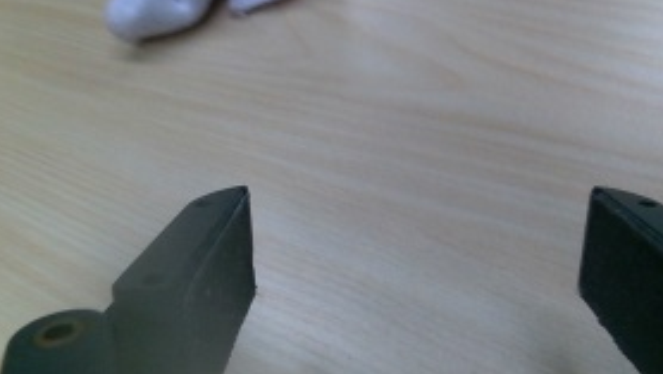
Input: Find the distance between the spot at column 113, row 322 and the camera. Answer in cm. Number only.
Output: 6.9
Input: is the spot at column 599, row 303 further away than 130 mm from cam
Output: No.
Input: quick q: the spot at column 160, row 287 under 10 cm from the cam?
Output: Yes.
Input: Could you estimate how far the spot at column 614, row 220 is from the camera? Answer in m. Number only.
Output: 0.081
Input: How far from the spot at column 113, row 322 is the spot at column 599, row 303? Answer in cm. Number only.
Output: 7.7
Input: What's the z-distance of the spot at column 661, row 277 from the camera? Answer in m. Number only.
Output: 0.070
